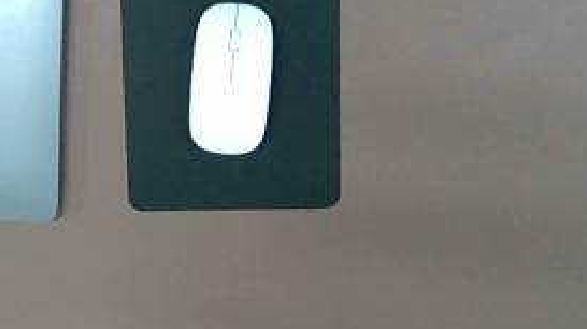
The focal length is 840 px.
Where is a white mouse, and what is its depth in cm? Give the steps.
Position in the image: (231, 78)
Edges: (224, 154), (238, 2)
Size in the image = sqrt((238 - 224)**2 + (154 - 2)**2) = 153 px
Real size ~ 11.4 cm
Distance from the camera = focal length * real size / size in the image = 840 * 11.4 / 153 = 62.6 cm
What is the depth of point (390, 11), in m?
0.626
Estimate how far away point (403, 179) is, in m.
0.645
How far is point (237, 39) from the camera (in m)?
0.611
